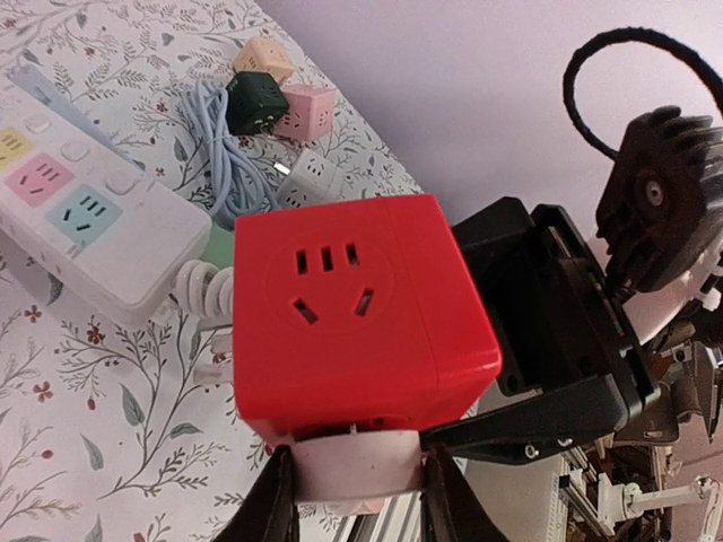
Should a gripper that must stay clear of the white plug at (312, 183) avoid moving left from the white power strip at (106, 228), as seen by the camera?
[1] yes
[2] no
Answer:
2
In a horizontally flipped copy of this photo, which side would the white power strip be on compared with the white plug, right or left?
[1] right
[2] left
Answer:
1
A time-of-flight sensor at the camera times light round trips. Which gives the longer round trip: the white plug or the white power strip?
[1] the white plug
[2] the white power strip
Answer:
1
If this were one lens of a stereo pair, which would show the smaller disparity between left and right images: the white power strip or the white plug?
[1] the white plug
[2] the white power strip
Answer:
1
